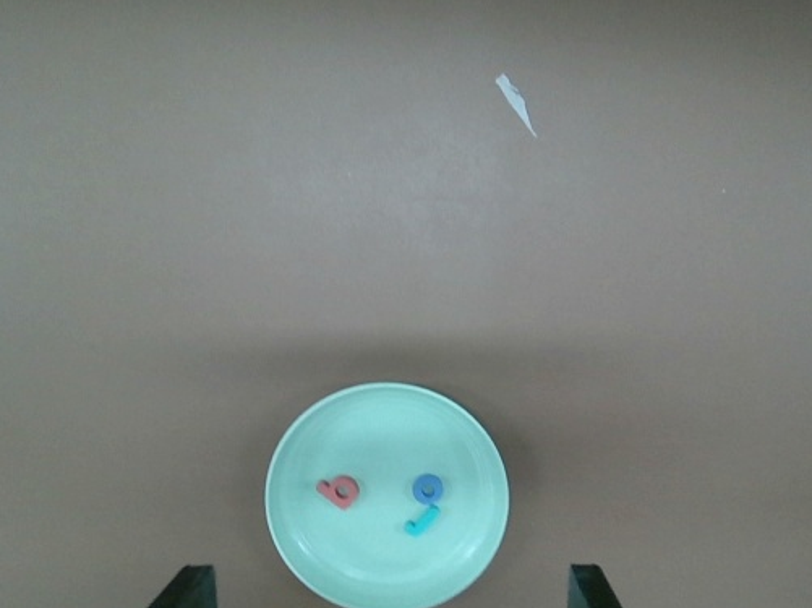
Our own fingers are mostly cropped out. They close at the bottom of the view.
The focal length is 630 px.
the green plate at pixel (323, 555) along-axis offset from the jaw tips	0.356m.
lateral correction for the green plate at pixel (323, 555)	Left.
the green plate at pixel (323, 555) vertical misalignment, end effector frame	0.149m down.
